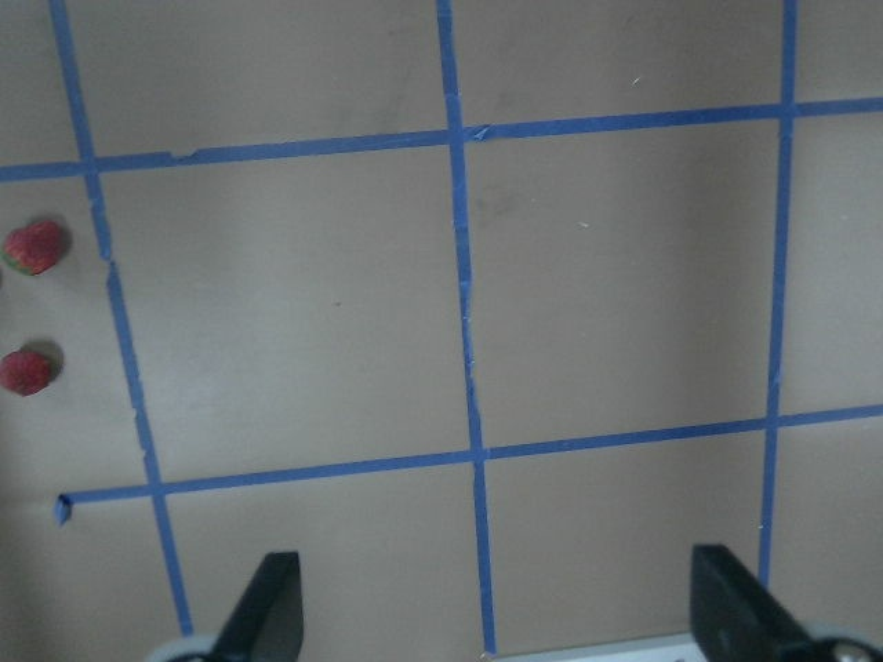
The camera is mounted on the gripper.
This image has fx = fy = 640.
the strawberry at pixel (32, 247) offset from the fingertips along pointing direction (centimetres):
25
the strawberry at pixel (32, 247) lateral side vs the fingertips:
left
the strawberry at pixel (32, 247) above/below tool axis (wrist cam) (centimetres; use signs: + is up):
9
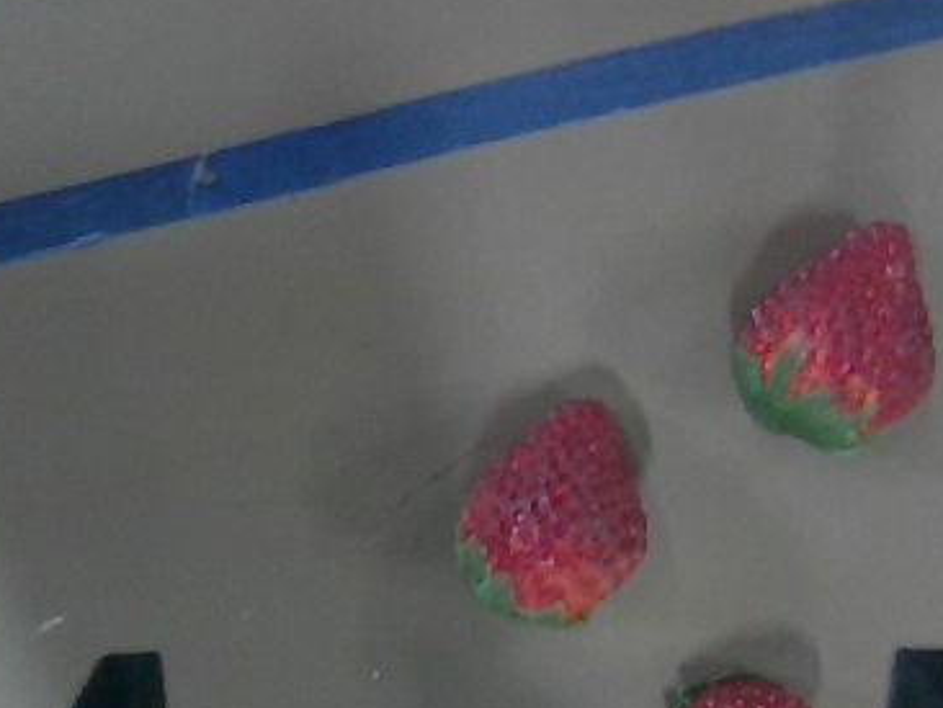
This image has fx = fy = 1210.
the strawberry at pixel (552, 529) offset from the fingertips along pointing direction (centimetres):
4
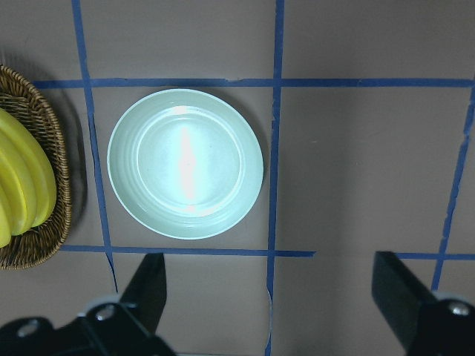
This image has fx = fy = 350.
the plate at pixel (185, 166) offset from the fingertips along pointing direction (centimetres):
30
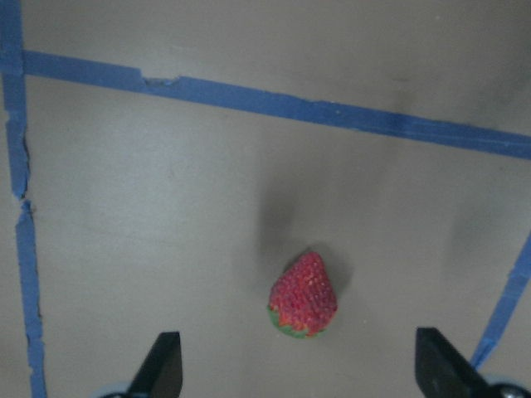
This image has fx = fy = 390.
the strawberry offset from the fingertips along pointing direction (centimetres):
1
